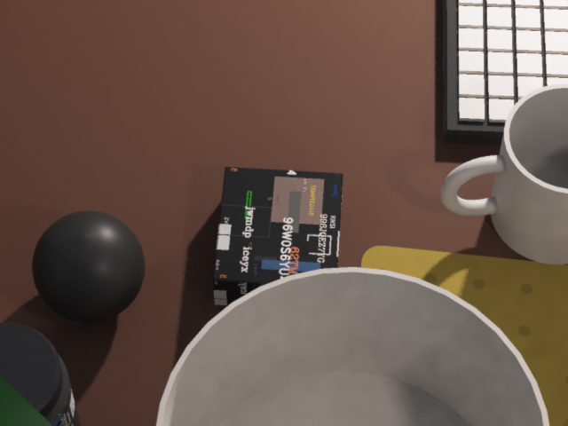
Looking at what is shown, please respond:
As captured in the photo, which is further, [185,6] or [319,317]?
[185,6]

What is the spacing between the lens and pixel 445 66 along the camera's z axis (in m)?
1.089

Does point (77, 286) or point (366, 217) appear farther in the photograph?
point (366, 217)

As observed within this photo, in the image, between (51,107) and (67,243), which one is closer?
(67,243)

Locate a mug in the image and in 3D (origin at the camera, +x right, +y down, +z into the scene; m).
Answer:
[515, 191], at (0.137, -0.013, 0.982)

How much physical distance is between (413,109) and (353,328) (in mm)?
205

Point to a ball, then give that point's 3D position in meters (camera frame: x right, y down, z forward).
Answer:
(88, 266), at (-0.112, 0.031, 0.951)

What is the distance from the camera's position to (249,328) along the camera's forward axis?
0.904 metres

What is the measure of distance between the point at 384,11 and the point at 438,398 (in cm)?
29.4

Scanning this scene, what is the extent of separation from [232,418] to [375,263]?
0.450ft

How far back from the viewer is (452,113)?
1.067m

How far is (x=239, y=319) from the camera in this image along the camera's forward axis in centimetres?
88.9

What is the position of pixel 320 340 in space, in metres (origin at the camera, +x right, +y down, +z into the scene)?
(0.021, 0.073, 0.947)

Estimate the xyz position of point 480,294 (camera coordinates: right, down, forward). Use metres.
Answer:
(0.120, 0.049, 1.011)

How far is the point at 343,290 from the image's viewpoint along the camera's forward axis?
2.961 feet

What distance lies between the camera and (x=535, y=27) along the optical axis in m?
1.101

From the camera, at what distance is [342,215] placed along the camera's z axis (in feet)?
3.421

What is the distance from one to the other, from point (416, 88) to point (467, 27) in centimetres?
5.4

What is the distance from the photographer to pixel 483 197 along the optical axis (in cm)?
105.0
